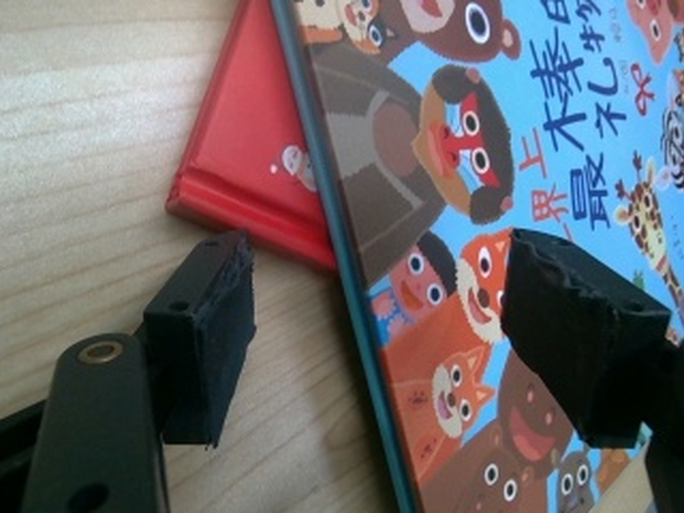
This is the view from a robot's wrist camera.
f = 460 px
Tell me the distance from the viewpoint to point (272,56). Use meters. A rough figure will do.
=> 0.11 m
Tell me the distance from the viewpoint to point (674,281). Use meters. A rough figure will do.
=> 0.21 m
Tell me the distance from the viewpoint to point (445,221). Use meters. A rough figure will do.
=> 0.12 m
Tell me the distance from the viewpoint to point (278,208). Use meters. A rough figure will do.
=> 0.10 m
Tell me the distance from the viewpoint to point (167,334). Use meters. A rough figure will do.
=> 0.07 m
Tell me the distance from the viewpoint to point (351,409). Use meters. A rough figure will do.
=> 0.12 m
